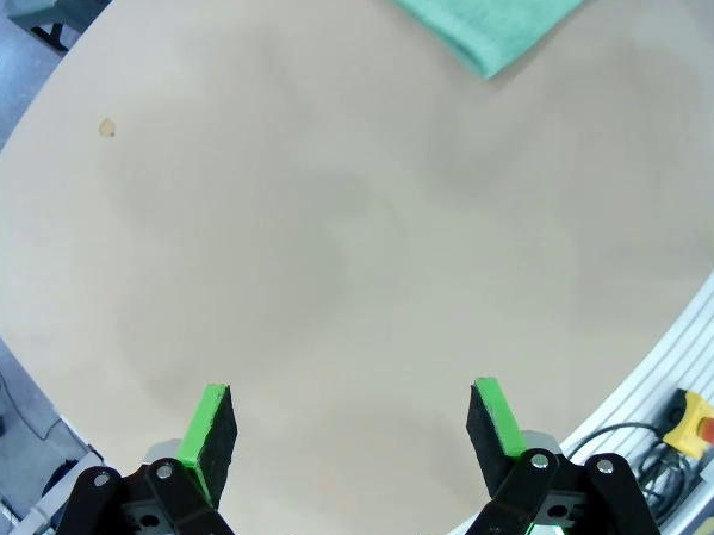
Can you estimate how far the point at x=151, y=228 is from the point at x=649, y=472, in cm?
70.8 centimetres

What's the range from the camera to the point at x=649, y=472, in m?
0.486 metres

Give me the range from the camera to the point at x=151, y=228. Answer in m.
0.332 metres

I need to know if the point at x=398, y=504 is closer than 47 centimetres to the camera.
yes

